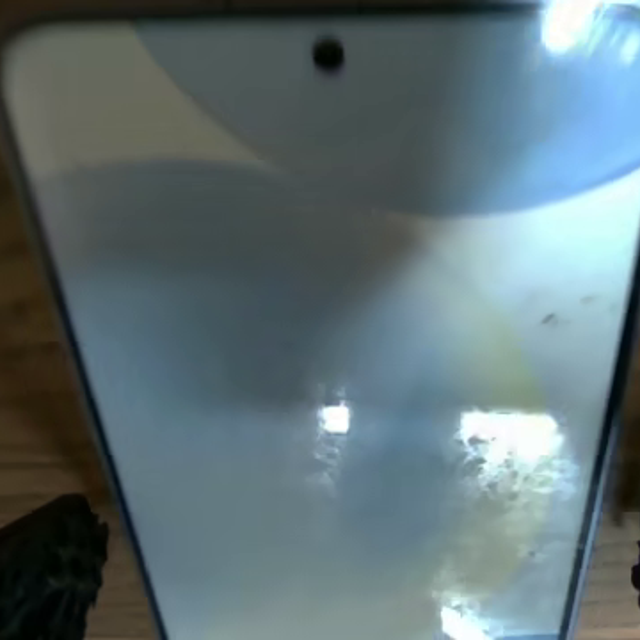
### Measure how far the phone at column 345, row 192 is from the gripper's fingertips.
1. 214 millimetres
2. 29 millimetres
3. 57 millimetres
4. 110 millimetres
3.

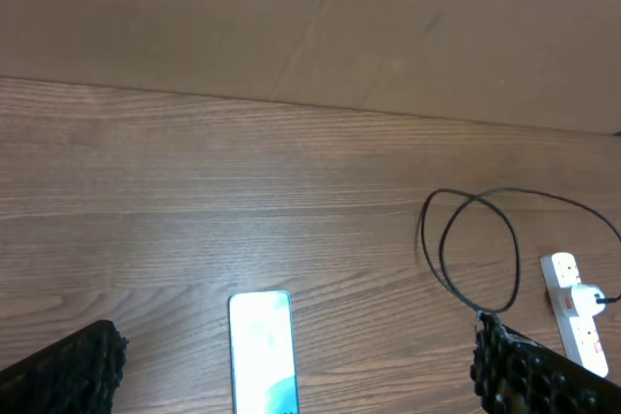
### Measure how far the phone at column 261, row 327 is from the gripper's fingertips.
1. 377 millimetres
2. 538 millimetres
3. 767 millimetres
1.

